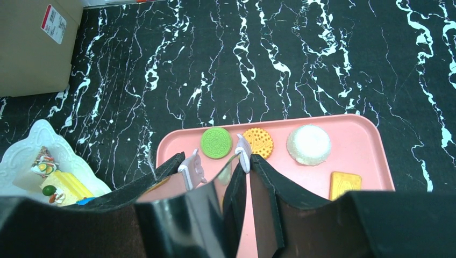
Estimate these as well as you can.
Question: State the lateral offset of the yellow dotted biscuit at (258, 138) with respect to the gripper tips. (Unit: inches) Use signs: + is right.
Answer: 2.0

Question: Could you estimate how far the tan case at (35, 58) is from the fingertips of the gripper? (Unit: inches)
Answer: 14.3

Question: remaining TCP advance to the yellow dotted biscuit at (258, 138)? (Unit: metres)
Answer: 0.118

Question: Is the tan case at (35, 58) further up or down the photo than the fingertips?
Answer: up

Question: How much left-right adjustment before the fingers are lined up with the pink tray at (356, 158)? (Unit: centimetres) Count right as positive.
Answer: 18.0

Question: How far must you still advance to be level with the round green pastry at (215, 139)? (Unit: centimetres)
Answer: 12.1

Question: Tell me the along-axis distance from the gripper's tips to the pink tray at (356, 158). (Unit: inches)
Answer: 3.4

